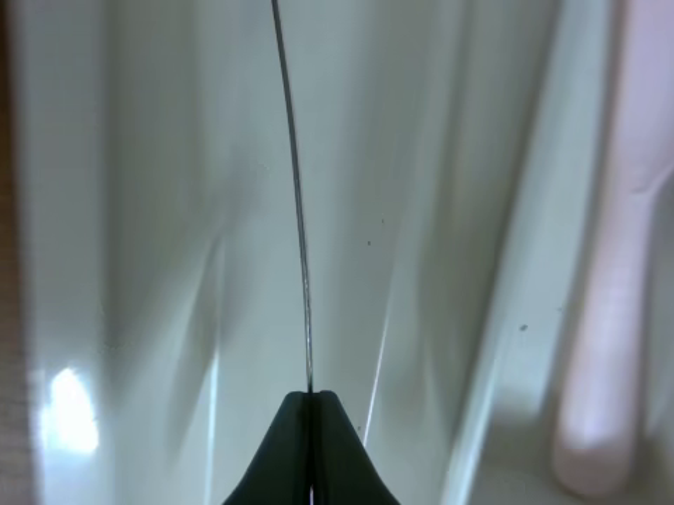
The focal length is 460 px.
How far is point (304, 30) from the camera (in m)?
0.116
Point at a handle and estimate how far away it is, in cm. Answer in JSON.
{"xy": [600, 400], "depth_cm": 13.2}
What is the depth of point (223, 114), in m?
0.124
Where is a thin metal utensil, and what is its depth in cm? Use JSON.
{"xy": [304, 244], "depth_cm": 13.1}
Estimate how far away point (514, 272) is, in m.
0.127
